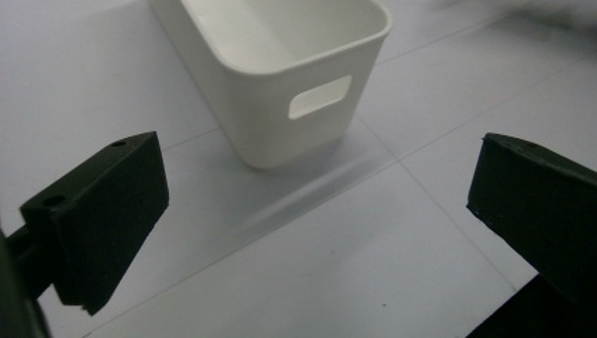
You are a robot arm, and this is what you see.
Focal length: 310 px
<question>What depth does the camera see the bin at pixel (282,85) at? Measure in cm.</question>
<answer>14 cm</answer>
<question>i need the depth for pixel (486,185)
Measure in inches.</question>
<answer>3 in</answer>
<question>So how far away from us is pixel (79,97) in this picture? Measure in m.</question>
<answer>0.25 m</answer>
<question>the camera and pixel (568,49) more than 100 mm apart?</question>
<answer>Yep</answer>
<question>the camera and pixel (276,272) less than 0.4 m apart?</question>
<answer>Yep</answer>
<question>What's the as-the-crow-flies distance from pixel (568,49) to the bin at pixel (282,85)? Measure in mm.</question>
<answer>343 mm</answer>
